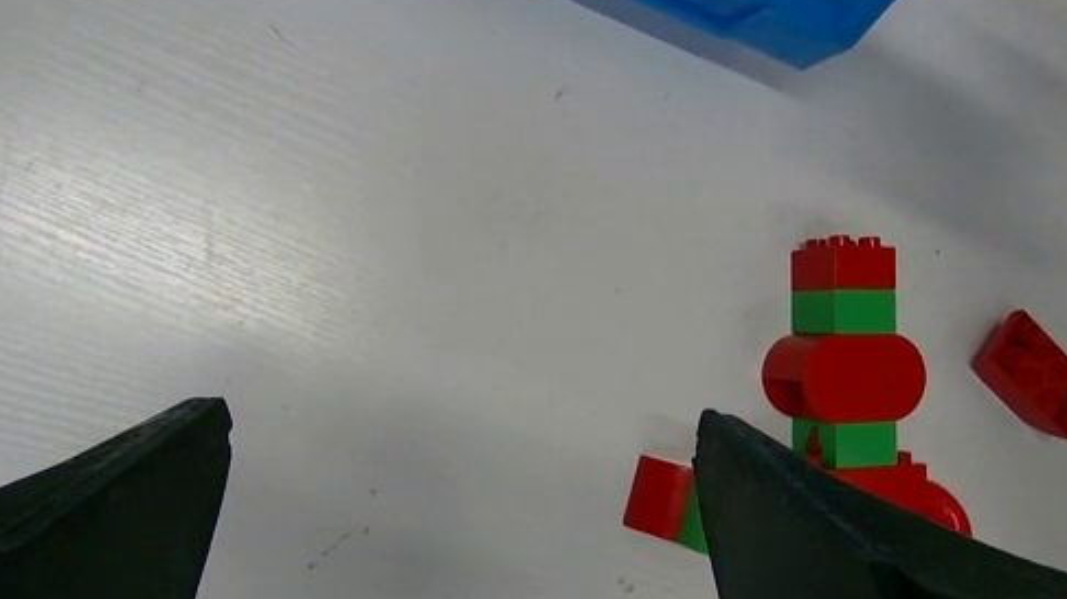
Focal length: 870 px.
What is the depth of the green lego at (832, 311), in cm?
36.3
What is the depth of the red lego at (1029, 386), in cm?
41.2
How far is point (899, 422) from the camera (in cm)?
41.1
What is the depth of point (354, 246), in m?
0.341
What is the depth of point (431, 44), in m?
0.350
